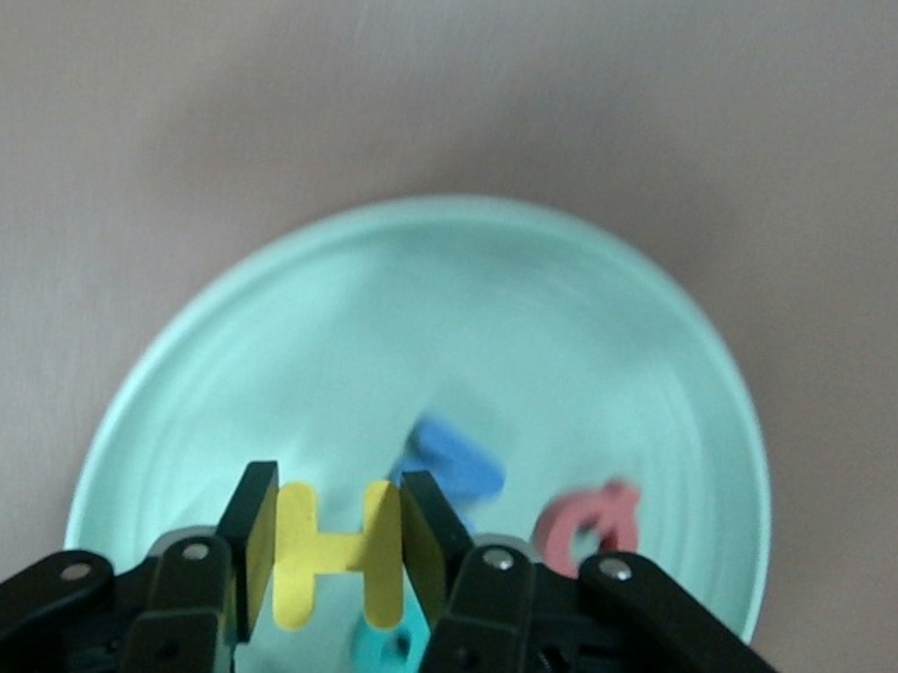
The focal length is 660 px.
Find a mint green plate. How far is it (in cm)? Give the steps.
Pixel: (502, 316)
Endpoints: (136, 366), (758, 433)
Apparent span = √((758 - 136)² + (433 - 366)²) = 626 px
Real span ≈ 17.7 cm
Distance from the camera = focal length × real span / apparent span = 660 × 17.7 / 626 = 18.7 cm
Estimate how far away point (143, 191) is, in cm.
18.5
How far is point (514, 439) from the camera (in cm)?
20.6
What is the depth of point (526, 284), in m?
0.199
